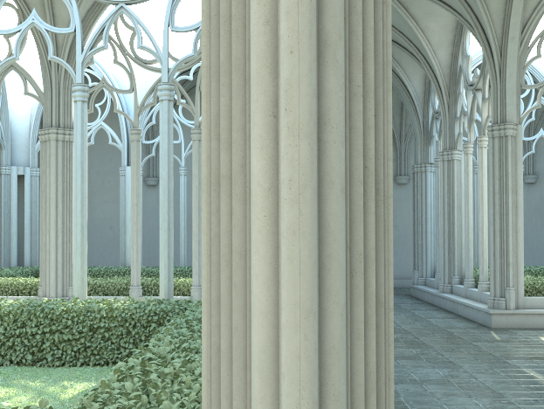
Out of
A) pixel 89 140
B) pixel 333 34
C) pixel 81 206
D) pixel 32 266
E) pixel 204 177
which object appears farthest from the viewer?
pixel 89 140

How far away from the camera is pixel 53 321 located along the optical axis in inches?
403

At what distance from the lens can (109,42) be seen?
1616cm

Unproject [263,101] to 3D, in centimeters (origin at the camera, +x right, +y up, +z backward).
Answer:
(-3, 35, -268)

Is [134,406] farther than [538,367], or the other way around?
[538,367]

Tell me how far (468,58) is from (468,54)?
20 centimetres

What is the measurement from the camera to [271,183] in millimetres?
2659

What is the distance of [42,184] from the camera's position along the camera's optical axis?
15964mm

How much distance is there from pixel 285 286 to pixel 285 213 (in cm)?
24

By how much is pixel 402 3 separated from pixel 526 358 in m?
10.4

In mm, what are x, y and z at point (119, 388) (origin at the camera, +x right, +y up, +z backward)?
(-910, -1095, -4552)

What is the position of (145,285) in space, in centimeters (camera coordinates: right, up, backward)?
(-268, -171, -1624)

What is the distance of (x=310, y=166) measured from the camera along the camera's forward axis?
258 centimetres

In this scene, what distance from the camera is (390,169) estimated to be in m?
2.87

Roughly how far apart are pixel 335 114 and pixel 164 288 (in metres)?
8.86

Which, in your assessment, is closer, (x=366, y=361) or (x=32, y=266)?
(x=366, y=361)

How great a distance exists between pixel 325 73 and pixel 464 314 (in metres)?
15.9

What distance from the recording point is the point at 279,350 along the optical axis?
2632 millimetres

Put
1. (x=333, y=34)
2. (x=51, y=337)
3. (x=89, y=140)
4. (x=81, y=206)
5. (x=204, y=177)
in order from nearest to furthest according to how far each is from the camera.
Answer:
(x=333, y=34), (x=204, y=177), (x=51, y=337), (x=81, y=206), (x=89, y=140)

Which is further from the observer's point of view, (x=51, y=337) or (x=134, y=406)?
(x=51, y=337)

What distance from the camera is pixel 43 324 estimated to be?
10270 millimetres

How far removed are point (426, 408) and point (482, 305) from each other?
8944 mm

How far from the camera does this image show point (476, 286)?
1932cm
